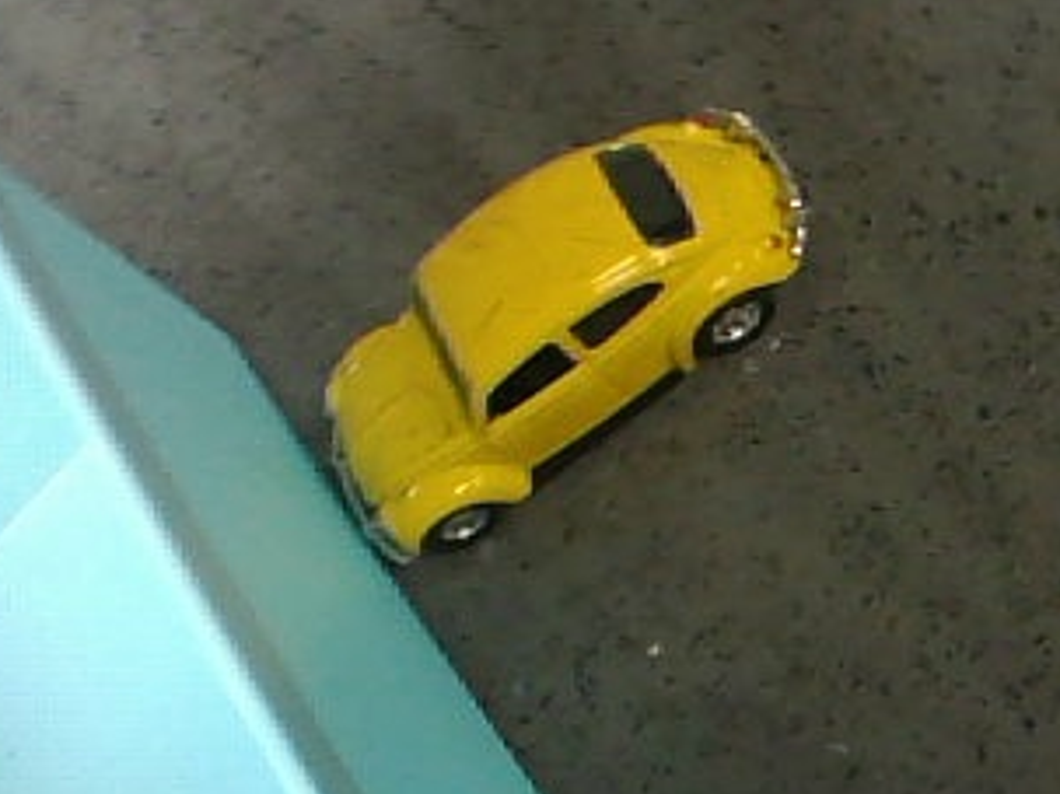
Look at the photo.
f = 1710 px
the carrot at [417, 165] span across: Carrot not found.
pixel of the beetle: [568, 334]
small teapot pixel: Not in this picture.
